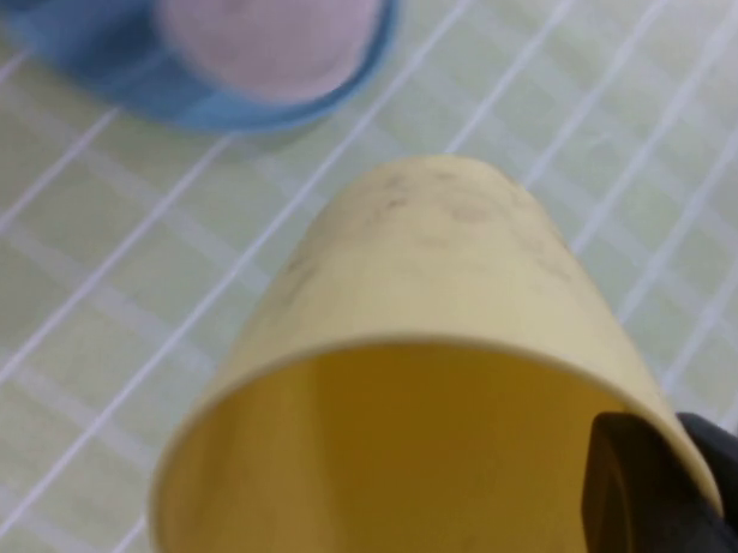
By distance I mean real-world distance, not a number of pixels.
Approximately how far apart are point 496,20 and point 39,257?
25.4 centimetres

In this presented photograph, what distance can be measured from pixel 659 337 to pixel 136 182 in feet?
0.900

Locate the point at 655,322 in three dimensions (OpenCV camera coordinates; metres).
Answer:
(0.152, 0.024, 0.388)

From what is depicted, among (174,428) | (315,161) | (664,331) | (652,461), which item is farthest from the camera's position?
(664,331)

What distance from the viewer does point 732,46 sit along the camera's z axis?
0.431 m

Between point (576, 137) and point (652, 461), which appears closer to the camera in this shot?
point (652, 461)

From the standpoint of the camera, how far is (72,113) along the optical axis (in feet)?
1.031

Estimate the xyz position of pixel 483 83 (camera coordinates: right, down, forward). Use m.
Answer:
(0.059, -0.100, 0.378)

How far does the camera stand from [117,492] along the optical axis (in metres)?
0.302

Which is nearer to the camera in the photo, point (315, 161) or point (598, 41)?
point (315, 161)

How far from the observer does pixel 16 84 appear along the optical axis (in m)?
0.309

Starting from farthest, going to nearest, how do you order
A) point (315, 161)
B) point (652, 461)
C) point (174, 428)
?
point (315, 161) → point (174, 428) → point (652, 461)

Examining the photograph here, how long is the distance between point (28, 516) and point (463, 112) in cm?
27.1

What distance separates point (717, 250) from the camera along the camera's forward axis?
0.407 m

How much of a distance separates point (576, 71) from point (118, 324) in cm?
27.0

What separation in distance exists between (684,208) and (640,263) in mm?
45

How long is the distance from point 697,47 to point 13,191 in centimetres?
37.0

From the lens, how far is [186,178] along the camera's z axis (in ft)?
1.066

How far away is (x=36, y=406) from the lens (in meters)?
0.297

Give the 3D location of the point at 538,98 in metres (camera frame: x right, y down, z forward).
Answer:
(0.089, -0.094, 0.387)

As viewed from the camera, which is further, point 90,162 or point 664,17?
point 664,17

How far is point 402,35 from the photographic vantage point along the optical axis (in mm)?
368

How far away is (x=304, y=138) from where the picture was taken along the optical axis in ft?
1.128
